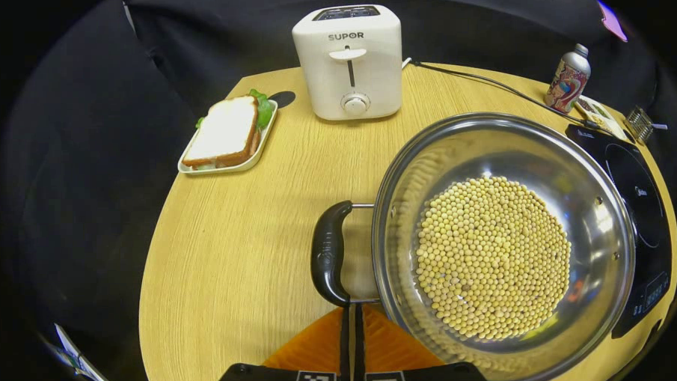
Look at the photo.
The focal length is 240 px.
Report the depth value at the point at (253, 346).
[A] 0.500 m [B] 0.873 m [C] 0.286 m [D] 0.164 m
=> [D]
Guess how far the point at (489, 151) is from the lens.
[A] 0.389 m [B] 0.725 m [C] 0.209 m [D] 0.112 m
=> [C]
Tell me how much more distant the point at (179, 111) is than the point at (432, 154).
[A] 0.326 m [B] 0.575 m
=> [A]
What depth does the camera see the point at (168, 294) at?
[A] 0.282 m [B] 0.201 m [C] 0.143 m [D] 0.396 m
=> [B]
Would you say the point at (381, 277) or the point at (401, 178) is farther from the camera?
[A] the point at (381, 277) [B] the point at (401, 178)
=> [B]
